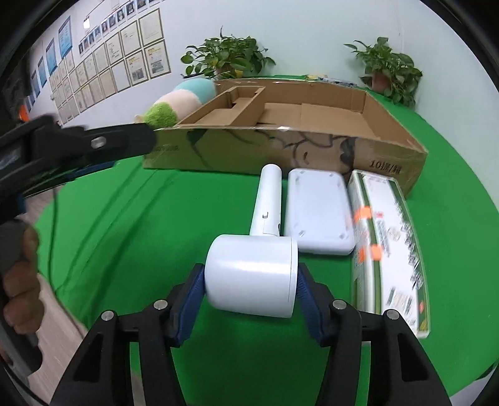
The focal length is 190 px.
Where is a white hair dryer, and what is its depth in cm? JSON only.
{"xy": [250, 272], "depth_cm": 10.5}
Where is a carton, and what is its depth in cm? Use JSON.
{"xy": [316, 119], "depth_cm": 36.9}
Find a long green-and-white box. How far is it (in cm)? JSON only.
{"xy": [389, 275], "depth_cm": 10.9}
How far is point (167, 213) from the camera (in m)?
0.223
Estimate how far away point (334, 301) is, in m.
0.076
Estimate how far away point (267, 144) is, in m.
0.206
